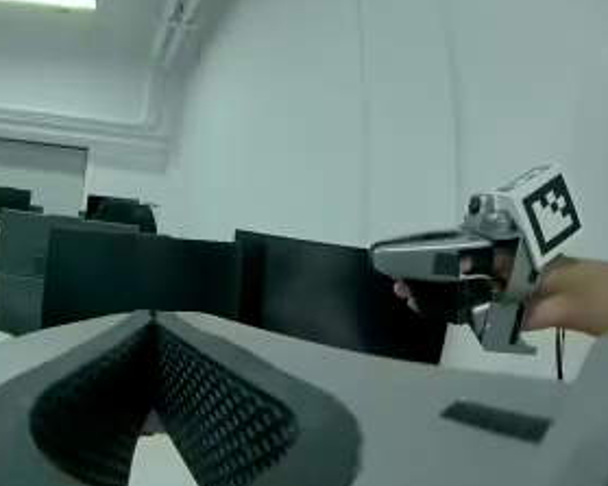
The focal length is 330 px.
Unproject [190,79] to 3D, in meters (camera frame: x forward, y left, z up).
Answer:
(3.054, 1.095, 1.714)

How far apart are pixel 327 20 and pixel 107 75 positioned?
9.655ft

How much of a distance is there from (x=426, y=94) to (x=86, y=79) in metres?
3.490

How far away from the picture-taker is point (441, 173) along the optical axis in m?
0.815

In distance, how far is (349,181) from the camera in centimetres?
110.9

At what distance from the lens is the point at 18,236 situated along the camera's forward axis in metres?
0.878

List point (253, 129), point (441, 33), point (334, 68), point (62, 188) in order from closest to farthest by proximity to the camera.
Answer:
1. point (441, 33)
2. point (334, 68)
3. point (253, 129)
4. point (62, 188)

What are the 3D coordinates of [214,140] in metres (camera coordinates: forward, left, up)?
(2.292, 0.619, 0.741)

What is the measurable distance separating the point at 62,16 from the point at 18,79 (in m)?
0.921

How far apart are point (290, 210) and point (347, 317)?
0.665 m

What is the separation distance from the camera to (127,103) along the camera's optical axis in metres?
2.984

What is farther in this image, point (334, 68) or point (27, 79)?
point (27, 79)

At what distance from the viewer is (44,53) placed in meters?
2.395

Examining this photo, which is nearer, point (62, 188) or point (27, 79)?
point (27, 79)

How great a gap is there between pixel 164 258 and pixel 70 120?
2.958 meters

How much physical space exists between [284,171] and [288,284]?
2.100 feet

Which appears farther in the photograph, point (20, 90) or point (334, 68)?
point (20, 90)

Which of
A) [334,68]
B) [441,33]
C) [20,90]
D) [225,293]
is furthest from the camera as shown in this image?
[20,90]

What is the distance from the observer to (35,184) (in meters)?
2.978

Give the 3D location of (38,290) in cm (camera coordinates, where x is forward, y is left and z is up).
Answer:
(77.5, 74.7, -19.3)

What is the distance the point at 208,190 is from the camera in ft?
7.758

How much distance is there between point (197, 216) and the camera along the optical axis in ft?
8.464

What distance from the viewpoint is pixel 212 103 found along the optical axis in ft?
7.896
